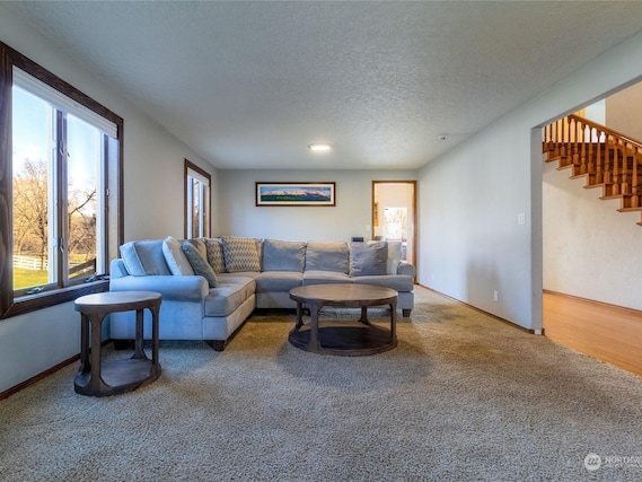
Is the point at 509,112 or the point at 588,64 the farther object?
the point at 509,112

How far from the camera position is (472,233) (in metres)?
4.50

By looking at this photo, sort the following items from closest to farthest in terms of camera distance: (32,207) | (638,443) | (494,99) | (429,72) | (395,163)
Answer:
(638,443) < (32,207) < (429,72) < (494,99) < (395,163)

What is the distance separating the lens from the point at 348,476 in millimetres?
1316

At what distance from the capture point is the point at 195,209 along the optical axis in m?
5.46

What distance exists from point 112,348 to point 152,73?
7.59 feet

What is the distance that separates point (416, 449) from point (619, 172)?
4738 millimetres

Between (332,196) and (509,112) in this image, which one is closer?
(509,112)

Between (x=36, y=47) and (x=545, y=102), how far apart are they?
13.1ft

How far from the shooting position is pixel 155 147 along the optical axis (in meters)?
3.83

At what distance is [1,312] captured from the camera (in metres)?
1.87

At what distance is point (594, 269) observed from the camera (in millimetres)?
4967

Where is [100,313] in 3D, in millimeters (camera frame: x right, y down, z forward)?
(-1287, 422, 1930)

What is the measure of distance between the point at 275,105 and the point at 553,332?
3.56 meters

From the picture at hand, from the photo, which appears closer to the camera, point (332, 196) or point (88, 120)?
point (88, 120)

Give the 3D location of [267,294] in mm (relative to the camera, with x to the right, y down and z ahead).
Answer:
(-641, 635, 4043)

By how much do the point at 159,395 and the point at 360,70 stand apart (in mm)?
2673

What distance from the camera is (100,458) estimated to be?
1373 mm

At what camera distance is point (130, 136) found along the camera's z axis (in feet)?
10.8

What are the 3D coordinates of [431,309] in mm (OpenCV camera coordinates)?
(1399, 876, 4389)

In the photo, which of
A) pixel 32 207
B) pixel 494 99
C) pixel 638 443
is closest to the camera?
pixel 638 443

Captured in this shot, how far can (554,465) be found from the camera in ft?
4.66

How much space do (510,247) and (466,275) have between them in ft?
3.62
